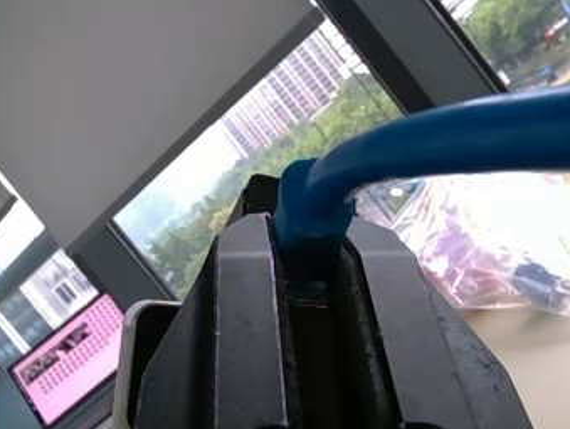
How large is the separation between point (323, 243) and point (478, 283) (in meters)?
0.513

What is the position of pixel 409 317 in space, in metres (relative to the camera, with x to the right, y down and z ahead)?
(0.013, 0.011, 0.070)

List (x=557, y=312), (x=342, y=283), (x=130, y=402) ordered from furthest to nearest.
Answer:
(x=557, y=312)
(x=130, y=402)
(x=342, y=283)

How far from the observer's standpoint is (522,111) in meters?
0.055

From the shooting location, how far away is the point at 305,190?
77 mm

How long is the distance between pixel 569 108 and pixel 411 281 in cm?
2.9

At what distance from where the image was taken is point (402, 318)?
2.75 inches

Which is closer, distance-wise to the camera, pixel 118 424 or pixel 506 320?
pixel 118 424

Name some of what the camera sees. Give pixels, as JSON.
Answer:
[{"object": "blue Ethernet cable", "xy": [550, 127]}]

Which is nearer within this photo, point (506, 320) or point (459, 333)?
point (459, 333)

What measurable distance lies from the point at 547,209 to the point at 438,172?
1.810ft

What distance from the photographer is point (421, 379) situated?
2.53 inches

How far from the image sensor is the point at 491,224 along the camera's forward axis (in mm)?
600

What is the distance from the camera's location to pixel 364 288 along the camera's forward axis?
0.244 feet

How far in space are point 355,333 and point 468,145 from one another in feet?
0.079

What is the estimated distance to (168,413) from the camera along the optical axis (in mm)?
62

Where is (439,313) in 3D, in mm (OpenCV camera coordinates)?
(16, 10, 72)

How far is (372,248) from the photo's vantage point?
81 millimetres
